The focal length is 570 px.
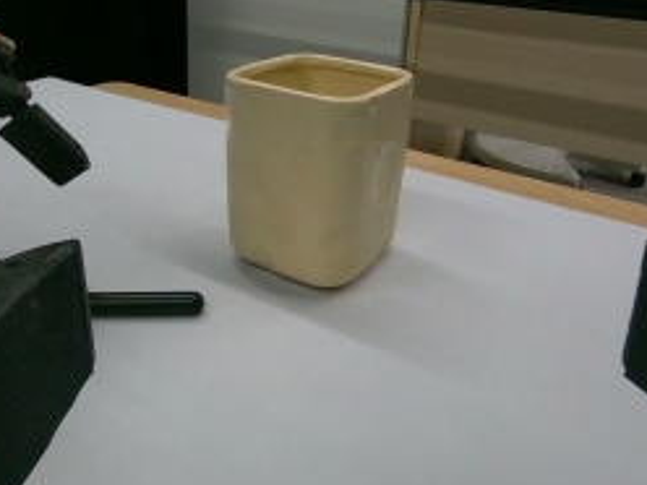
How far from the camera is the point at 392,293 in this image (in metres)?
0.313

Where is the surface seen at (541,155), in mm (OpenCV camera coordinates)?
(744, -300, 1951)

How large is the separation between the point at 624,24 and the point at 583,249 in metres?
1.100

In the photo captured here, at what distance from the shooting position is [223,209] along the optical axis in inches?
15.41

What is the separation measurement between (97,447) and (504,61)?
4.613 feet

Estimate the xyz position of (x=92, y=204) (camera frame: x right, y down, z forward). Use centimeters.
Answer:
(-16.1, -2.6, 38.9)

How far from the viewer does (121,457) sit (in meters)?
0.210

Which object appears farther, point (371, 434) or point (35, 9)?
point (35, 9)

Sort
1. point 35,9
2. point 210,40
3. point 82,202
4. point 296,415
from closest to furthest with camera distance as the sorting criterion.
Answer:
point 296,415, point 82,202, point 35,9, point 210,40

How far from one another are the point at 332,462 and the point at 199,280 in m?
0.139

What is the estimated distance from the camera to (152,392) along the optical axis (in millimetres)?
239

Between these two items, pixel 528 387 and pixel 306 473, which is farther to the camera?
pixel 528 387

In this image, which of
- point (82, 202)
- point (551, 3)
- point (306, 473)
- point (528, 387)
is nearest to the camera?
point (306, 473)

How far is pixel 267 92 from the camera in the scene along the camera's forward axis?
0.871 ft

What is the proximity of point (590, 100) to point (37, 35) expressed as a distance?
1.369 m

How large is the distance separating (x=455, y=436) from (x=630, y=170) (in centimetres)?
209.9

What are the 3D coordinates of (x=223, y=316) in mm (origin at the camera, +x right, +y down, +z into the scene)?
(-51, 38, 288)

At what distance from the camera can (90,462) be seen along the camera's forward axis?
0.207 m

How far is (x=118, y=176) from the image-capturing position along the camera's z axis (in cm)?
43.6

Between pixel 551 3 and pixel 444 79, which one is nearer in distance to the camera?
pixel 551 3

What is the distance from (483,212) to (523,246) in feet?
0.162

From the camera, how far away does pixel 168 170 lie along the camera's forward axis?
1.469 feet

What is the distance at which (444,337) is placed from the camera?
28.2 cm
